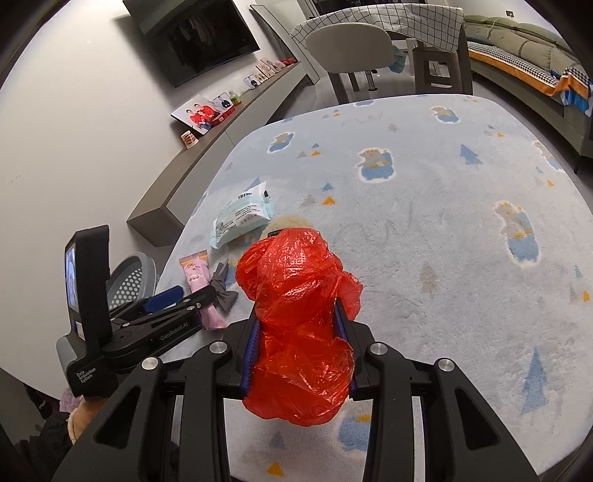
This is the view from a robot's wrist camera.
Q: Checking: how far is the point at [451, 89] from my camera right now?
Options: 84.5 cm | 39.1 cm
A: 84.5 cm
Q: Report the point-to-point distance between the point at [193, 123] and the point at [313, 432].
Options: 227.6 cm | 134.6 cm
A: 134.6 cm
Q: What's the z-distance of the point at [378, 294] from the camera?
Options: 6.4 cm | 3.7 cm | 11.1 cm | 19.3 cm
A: 19.3 cm
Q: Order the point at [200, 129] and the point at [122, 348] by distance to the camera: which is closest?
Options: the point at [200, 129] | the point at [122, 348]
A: the point at [122, 348]
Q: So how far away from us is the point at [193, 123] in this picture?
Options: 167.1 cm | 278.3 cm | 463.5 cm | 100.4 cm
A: 100.4 cm
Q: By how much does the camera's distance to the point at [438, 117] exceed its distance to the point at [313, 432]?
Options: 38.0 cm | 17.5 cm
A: 17.5 cm
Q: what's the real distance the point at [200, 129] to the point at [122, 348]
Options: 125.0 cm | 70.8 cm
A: 125.0 cm
